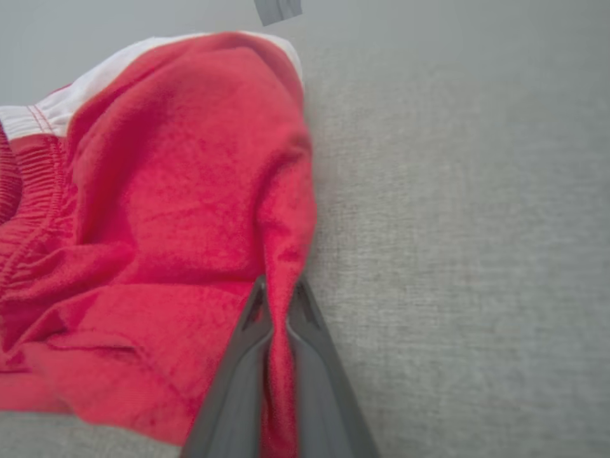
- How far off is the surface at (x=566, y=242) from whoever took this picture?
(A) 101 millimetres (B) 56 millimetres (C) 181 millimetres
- (A) 101 millimetres
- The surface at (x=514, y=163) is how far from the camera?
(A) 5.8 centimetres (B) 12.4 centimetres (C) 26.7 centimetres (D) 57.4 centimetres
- (B) 12.4 centimetres
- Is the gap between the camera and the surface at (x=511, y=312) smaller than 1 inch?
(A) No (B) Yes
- (A) No
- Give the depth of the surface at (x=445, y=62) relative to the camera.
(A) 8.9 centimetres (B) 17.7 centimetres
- (B) 17.7 centimetres
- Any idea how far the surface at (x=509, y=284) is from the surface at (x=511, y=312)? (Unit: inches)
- 0.3 inches
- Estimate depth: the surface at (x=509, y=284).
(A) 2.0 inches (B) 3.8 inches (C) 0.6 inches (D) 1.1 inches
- (B) 3.8 inches
